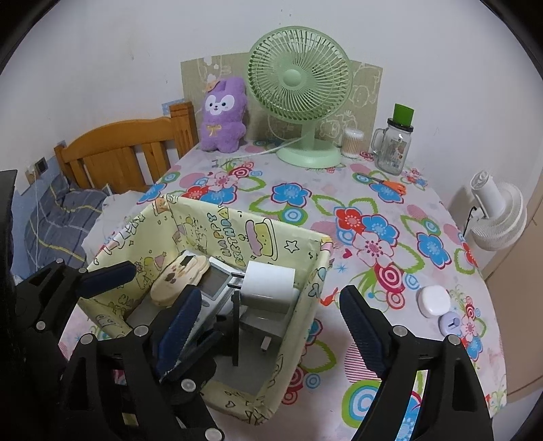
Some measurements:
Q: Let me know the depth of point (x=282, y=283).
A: 18.4 cm.
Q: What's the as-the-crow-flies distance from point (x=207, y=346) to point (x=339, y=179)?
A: 42.6 cm.
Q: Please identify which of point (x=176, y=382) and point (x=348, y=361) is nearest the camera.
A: Point (x=176, y=382).
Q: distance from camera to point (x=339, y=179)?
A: 43.7 cm.
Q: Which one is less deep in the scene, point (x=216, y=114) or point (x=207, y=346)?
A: Point (x=207, y=346).
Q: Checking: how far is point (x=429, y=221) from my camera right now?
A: 34.0 cm.
